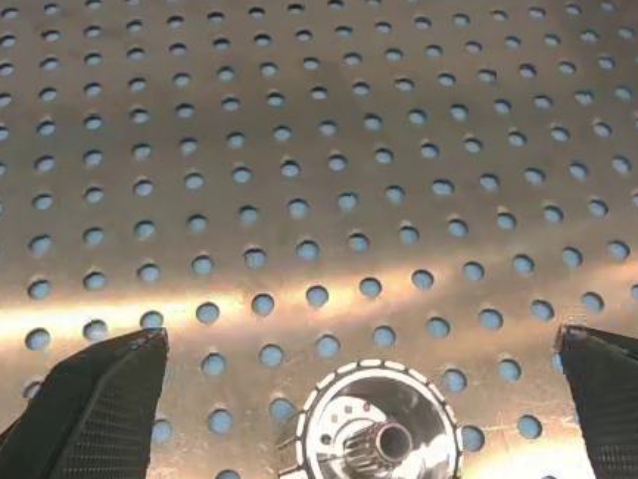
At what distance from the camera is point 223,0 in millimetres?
292

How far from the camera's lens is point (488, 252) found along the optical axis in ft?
0.754

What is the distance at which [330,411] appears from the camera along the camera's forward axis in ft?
0.539

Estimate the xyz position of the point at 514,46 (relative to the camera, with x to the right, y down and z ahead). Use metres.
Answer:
(0.096, -0.094, 0.294)

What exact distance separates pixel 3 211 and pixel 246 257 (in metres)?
0.097

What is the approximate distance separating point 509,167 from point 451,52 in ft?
0.225

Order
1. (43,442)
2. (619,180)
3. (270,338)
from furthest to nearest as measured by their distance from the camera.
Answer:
(619,180) → (270,338) → (43,442)

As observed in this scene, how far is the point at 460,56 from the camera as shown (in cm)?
28.3

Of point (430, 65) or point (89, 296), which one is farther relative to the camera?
point (430, 65)

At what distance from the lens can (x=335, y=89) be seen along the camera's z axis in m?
0.267

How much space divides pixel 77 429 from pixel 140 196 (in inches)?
6.85

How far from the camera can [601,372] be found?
0.302ft

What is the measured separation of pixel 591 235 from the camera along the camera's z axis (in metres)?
0.239

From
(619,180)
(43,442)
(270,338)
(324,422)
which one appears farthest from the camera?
(619,180)

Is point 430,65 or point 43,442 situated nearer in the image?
point 43,442

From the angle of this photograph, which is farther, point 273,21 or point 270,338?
point 273,21

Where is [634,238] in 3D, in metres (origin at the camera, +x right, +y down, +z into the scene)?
(0.128, 0.000, 0.240)

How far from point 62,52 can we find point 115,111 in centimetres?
4.6

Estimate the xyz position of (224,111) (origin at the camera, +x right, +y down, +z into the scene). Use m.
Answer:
(-0.041, -0.055, 0.256)

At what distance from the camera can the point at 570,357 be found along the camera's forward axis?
10.2 centimetres

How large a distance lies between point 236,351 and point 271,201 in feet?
0.209

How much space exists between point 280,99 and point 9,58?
0.413 ft

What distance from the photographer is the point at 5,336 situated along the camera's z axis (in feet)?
0.647
